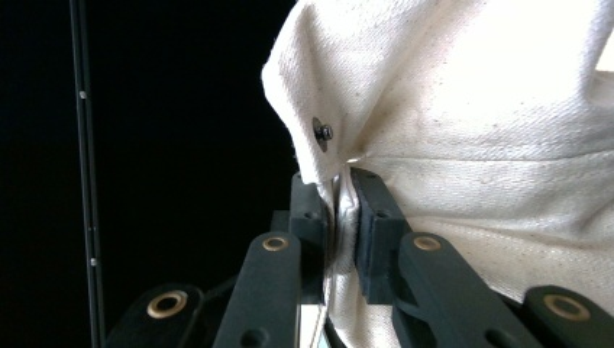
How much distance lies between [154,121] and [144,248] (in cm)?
44.2

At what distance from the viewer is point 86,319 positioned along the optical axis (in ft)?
3.495

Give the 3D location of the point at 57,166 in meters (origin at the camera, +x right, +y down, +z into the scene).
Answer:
(-0.759, -0.023, 0.951)

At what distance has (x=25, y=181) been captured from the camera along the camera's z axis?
92.6 cm

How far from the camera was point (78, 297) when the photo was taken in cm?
104.4

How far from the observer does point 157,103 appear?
39.39 inches

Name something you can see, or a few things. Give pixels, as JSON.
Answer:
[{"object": "cloth", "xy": [471, 108]}, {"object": "small metal stud", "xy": [322, 132]}]

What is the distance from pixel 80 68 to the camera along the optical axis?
35.81 inches

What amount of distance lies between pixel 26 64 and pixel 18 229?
1.595ft

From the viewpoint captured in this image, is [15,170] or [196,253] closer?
[15,170]

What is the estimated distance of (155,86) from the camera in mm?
988

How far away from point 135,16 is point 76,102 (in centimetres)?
31.2

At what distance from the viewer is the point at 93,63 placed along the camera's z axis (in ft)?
3.015

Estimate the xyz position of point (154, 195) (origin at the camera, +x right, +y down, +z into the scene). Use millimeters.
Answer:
(-513, 72, 1058)

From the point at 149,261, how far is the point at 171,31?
77.4 cm

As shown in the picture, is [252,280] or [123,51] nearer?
[252,280]

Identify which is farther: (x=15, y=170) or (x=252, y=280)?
(x=15, y=170)

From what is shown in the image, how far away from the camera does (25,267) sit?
3.172ft
